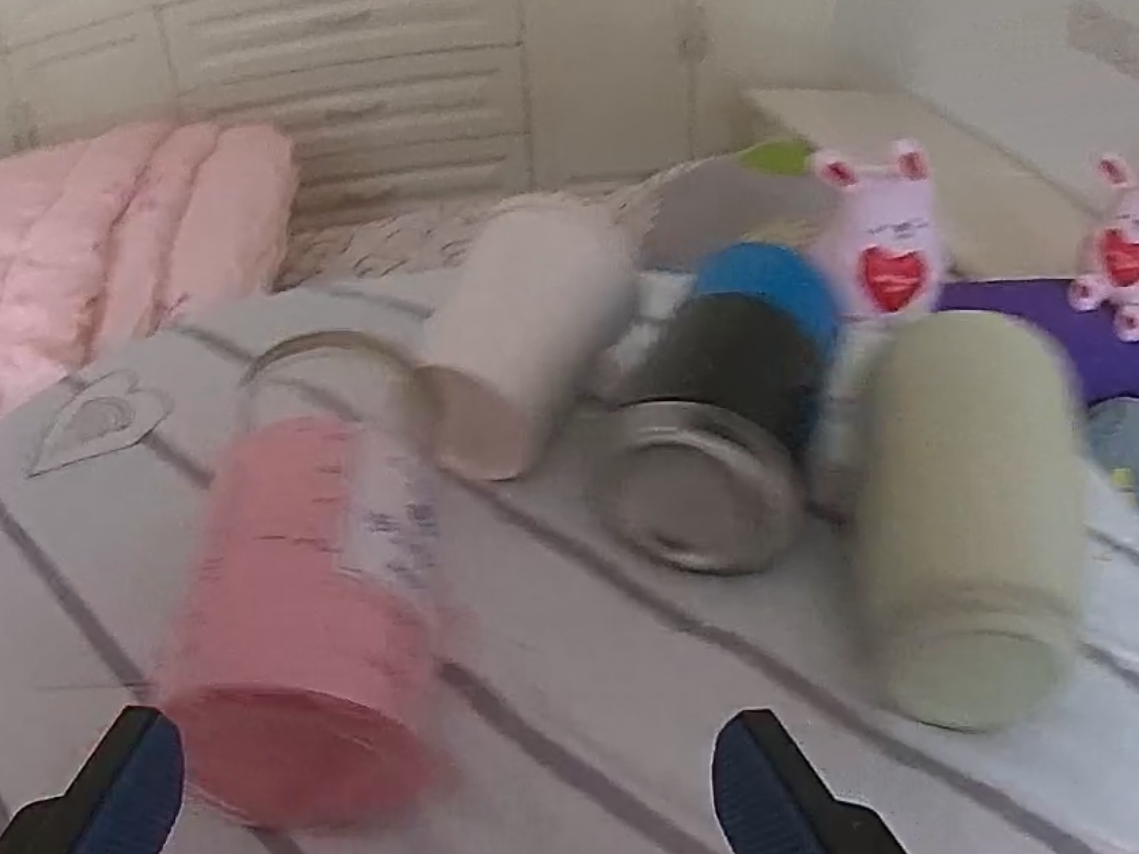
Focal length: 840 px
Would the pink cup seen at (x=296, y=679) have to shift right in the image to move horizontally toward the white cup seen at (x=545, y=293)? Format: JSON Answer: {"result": "yes"}
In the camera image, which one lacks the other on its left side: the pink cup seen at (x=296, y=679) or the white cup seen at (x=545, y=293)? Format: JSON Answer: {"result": "the pink cup"}
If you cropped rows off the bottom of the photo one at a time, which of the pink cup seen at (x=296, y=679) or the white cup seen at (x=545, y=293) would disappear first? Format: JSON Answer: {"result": "the pink cup"}
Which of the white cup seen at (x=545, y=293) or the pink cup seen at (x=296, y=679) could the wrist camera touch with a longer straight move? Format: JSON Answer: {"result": "the white cup"}
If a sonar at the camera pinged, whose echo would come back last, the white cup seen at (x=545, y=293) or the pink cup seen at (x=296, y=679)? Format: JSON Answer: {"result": "the white cup"}
